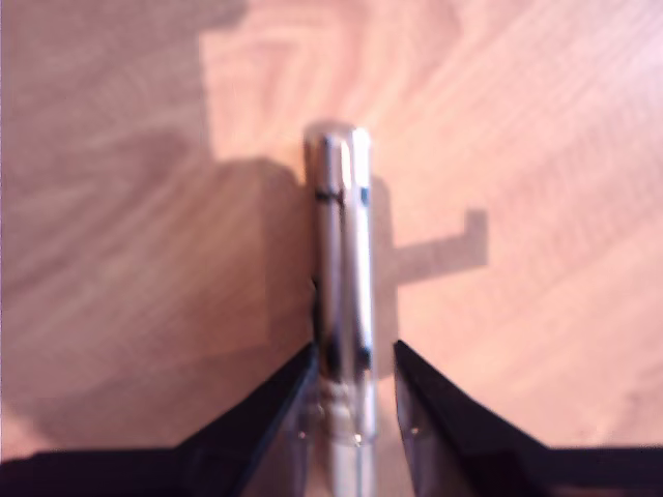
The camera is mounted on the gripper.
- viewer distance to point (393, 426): 16.3 cm
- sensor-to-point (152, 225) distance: 12.9 cm
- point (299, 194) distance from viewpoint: 13.9 cm
